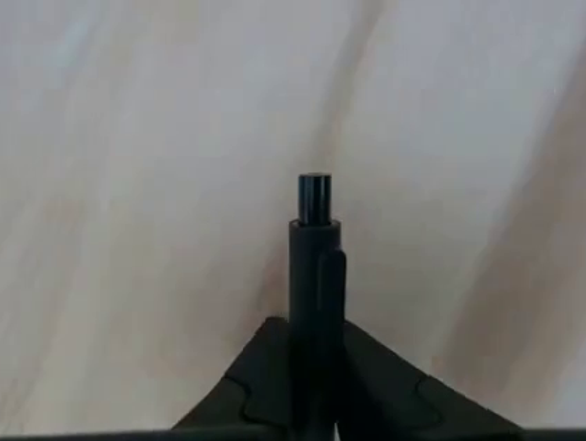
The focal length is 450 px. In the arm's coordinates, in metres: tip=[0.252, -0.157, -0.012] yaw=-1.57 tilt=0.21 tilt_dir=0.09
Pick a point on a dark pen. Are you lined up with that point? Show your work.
Dark pen: at (313, 238)
Where the gripper would land: (309, 326)
Error right in the image ≈ -0.001 m
Error up in the image ≈ 0.025 m
Image right, in the arm's axes = (cos(yaw), sin(yaw)) = (cos(-1.57), sin(-1.57)) = (0.001, -1.000)
Image up, in the arm's axes = (-sin(yaw), cos(yaw)) = (1.000, 0.001)
Move = error right × image right + error up × image up = -0.001 × (0.001, -1.000) + 0.025 × (1.000, 0.001) = (0.025, 0.001) m
Goal = tip + move = (0.252, -0.157) + (0.025, 0.001) = (0.277, -0.156) m
Distance to move = √(0.025² + 0.001²) = 0.025 m
Lined up (within 0.02 m)? 0.025 ≥ 0.02, so no
